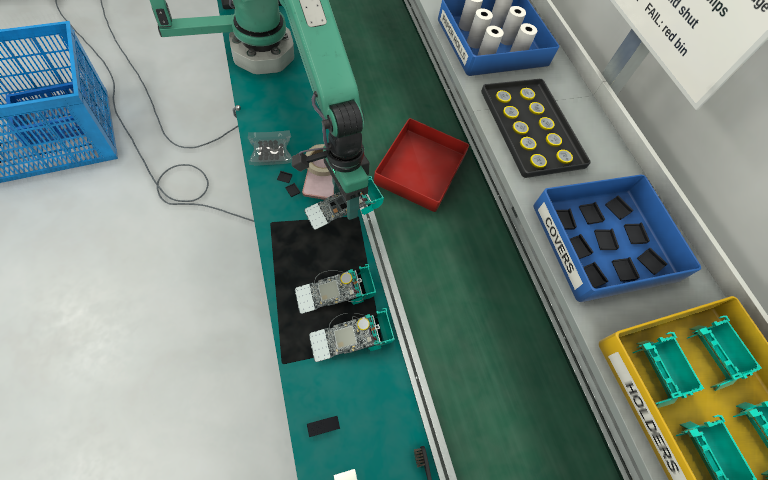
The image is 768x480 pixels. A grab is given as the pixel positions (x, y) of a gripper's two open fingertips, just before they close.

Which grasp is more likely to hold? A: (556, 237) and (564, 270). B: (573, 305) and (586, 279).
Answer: B

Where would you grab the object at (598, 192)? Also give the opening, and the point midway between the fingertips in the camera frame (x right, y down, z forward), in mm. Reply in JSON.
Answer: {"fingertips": [[630, 274], [643, 303]], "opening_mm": 40, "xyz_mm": [321, 62, 569]}

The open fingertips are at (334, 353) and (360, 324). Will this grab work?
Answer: No

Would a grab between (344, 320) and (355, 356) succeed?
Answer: Yes

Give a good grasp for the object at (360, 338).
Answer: [[345, 318], [356, 357]]

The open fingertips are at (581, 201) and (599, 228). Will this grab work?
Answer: No

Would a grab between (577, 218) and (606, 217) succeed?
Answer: Yes

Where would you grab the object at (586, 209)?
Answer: [[576, 216], [604, 212]]

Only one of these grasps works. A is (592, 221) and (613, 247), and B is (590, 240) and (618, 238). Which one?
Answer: B

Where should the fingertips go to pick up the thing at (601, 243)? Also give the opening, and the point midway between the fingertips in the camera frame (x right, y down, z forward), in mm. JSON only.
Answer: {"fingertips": [[589, 240], [620, 241]], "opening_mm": 46, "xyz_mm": [300, 1, 608]}

